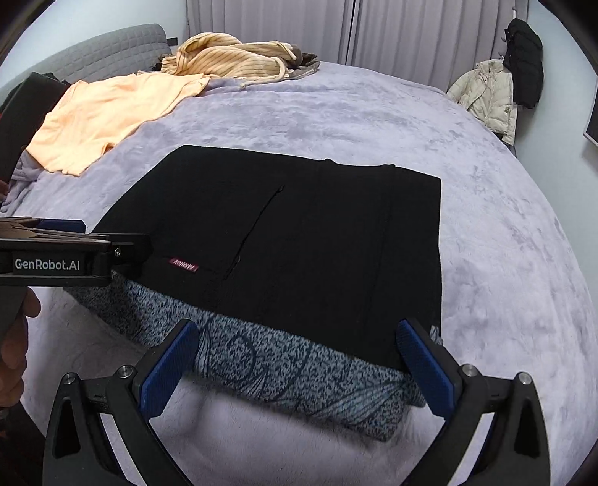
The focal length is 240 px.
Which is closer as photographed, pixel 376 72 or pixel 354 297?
pixel 354 297

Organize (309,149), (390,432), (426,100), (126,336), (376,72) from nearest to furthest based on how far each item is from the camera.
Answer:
(390,432)
(126,336)
(309,149)
(426,100)
(376,72)

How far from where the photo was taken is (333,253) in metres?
0.132

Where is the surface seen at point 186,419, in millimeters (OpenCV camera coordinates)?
(-70, 109, 102)

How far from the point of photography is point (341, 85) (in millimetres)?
644

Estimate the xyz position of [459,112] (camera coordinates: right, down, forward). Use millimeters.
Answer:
(654, -544, 685)

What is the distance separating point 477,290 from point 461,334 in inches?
2.04

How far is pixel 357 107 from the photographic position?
441mm

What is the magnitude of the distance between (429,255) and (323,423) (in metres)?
0.123

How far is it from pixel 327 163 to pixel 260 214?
0.265 feet

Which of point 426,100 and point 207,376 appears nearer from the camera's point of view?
point 207,376

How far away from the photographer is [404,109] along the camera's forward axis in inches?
21.00

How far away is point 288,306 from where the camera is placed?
0.113m

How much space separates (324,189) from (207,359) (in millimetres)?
135

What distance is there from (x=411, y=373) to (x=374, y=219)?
0.097 m

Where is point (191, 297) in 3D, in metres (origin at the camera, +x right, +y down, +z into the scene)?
(-0.058, 0.029, 0.116)

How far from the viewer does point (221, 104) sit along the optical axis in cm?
42.8

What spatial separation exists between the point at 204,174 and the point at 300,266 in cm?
12.6

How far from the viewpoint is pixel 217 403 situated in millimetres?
113

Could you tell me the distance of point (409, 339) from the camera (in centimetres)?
8.9

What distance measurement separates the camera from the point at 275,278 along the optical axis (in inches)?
4.87

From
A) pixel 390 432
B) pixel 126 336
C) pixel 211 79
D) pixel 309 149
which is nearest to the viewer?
pixel 390 432

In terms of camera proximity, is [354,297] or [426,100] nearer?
[354,297]
